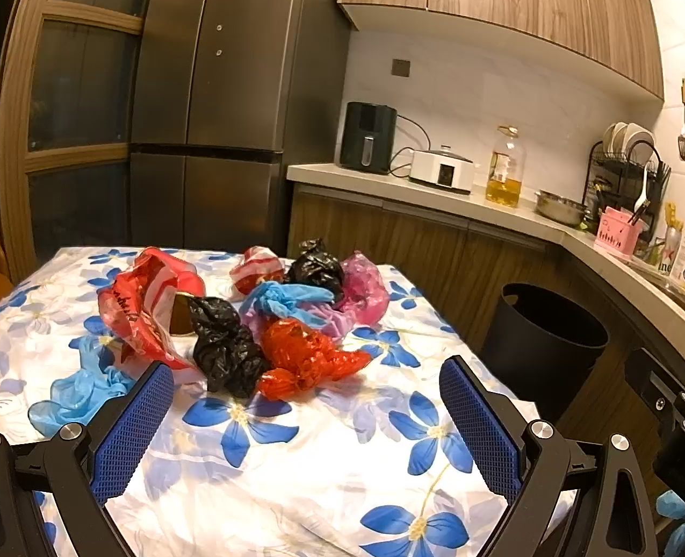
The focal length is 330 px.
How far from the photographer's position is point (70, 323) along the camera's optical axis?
30.9 centimetres

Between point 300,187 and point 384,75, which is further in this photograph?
point 384,75

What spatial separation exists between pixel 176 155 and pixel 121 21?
2.341ft

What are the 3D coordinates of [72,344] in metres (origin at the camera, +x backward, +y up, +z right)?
(-0.280, -0.080, -0.310)

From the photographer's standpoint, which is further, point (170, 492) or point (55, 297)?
point (55, 297)

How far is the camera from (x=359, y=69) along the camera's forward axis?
1.403m

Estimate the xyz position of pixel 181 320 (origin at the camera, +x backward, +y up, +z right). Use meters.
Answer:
(-0.365, -0.053, -0.196)

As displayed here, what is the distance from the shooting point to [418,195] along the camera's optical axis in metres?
1.016

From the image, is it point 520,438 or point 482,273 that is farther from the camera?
point 482,273

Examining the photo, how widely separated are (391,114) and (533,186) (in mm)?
787

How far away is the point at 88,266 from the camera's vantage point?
0.466 m

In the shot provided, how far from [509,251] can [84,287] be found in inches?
45.19

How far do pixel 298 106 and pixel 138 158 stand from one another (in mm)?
703

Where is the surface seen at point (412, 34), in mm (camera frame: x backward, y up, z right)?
(-1260, 1185, 380)

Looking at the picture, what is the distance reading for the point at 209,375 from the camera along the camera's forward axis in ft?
0.954

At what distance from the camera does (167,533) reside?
0.153m

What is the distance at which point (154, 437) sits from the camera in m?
0.222

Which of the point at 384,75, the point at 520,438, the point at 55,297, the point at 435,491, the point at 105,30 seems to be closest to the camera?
the point at 520,438

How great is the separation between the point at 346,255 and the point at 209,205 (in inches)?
20.51

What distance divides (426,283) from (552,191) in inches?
36.46

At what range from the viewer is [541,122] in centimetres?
126.6

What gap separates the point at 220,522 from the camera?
177 mm

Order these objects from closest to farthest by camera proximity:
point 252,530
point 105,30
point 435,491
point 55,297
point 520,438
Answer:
point 520,438 → point 252,530 → point 435,491 → point 55,297 → point 105,30
